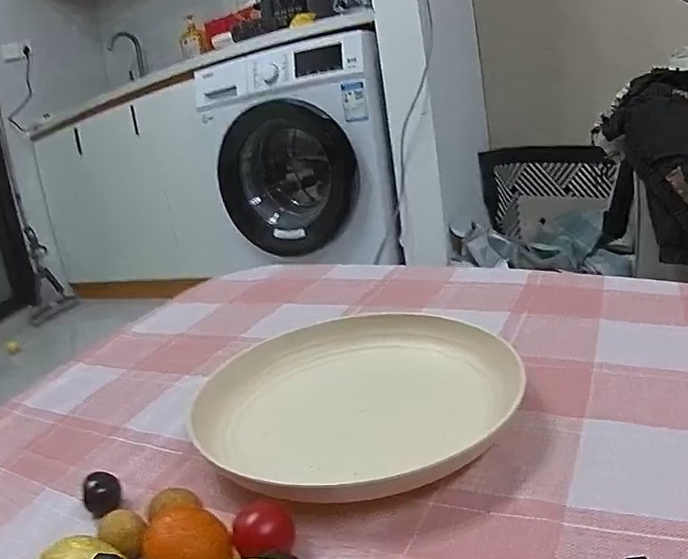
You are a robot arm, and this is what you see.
Find an empty plate and give the pixel. (x=355, y=406)
Need depth of the spot at pixel (x=58, y=260) from the camera. Approximately 258cm
Give the pixel coordinates of any worktop. (x=665, y=507)
